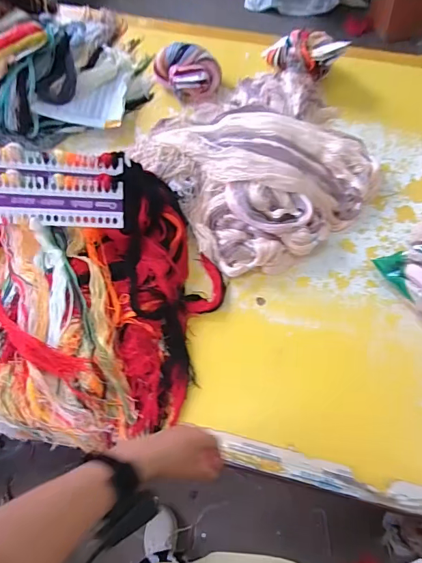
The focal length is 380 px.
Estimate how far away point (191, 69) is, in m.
0.98
